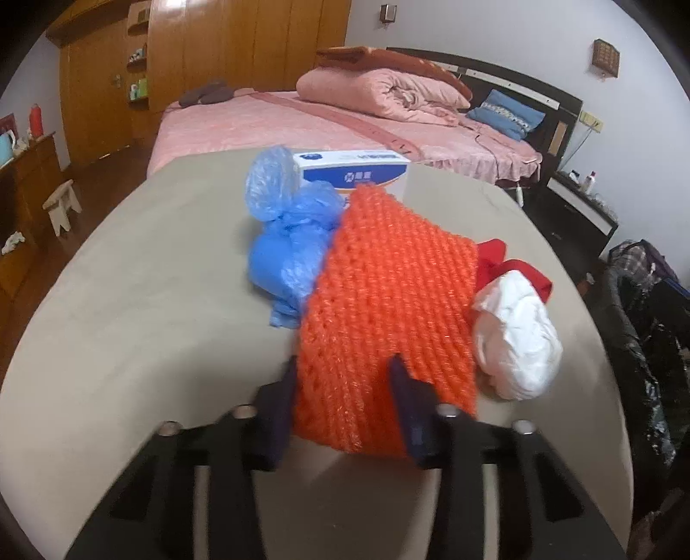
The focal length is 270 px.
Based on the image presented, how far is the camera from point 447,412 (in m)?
0.07

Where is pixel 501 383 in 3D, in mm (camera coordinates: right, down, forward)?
(84, 48, 119)

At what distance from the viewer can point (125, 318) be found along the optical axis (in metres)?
0.13

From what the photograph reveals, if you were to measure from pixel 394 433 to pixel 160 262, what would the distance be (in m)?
0.20

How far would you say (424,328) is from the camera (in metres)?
0.12

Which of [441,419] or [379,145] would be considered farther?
[379,145]

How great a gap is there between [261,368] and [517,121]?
183.4cm

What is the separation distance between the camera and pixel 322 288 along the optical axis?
13.0cm

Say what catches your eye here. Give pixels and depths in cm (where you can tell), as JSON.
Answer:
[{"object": "beige table", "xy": [130, 302], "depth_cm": 14.1}, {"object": "knotted blue plastic bag", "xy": [289, 254], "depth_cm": 14.0}, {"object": "crumpled white bag", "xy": [518, 340], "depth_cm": 11.2}, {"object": "orange foam net", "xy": [388, 293]}]

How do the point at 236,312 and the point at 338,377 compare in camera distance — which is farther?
the point at 236,312

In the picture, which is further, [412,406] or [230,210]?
[230,210]

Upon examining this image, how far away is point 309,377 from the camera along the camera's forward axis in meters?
0.11

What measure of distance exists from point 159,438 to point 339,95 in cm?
121.8

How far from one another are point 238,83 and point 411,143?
8.552 ft

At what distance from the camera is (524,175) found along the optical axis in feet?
3.68

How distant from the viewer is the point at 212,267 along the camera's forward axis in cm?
17.3

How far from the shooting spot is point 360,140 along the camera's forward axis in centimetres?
63.0

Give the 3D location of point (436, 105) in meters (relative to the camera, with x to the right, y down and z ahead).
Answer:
(0.435, -0.898, 0.970)
